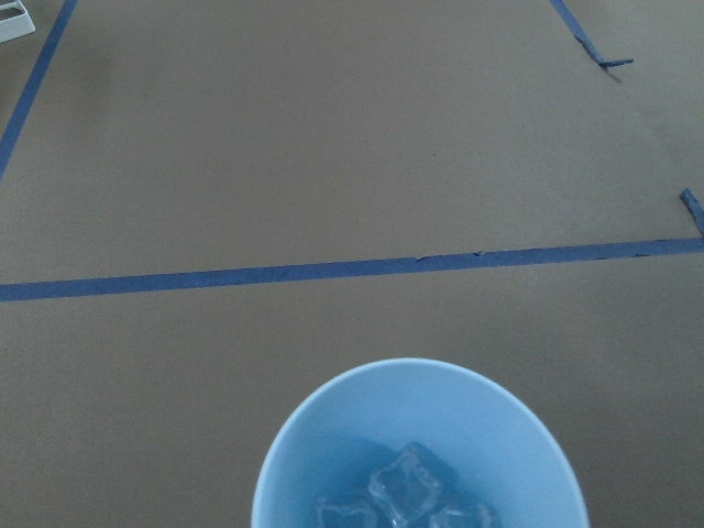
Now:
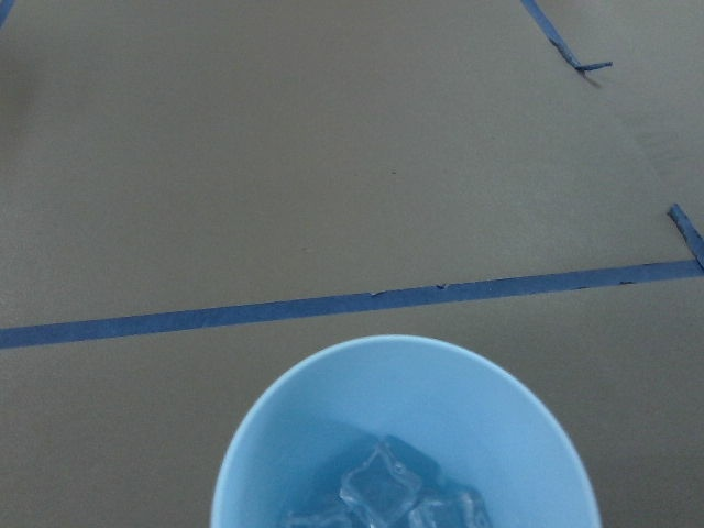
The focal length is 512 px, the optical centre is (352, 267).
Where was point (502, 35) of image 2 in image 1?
[531, 31]
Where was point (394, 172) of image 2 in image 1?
[434, 153]
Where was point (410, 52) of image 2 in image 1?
[447, 45]
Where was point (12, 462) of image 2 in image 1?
[119, 385]
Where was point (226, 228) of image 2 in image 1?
[287, 198]
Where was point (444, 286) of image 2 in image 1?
[480, 254]
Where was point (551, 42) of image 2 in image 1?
[577, 39]
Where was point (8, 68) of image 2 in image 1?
[81, 51]
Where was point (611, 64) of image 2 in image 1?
[632, 61]
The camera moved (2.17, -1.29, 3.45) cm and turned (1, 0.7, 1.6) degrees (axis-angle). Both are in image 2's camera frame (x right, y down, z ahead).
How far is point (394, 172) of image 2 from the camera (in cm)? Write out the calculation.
Same point in image 1: (434, 153)
Lens distortion: small
With the camera's turn undone = (434, 153) rotated by (-1, -0.7, -1.6) degrees = (424, 160)
Disparity in x = 424 - 394 = 30 px
Pixels from centre = 424 - 352 = 72 px
Depth = (focal length × move right - pixels from centre × move ahead) / disparity = (512 × 2.17 - 72 × 3.45) / 30 = (1111.04 - 248.4) / 30 = 862.64 / 30 = 28.8 cm
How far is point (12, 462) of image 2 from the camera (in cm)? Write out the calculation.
Same point in image 1: (119, 385)
Lens distortion: small
With the camera's turn undone = (119, 385) rotated by (-1, -0.7, -1.6) degrees = (114, 402)
Disparity in x = 114 - 12 = 102 px
Pixels from centre = 114 - 352 = -238 px
Depth = (focal length × move right - pixels from centre × move ahead) / disparity = (512 × 2.17 - (-238) × 3.45) / 102 = (1111.04 - (-821.1)) / 102 = 1932.14 / 102 = 18.9 cm
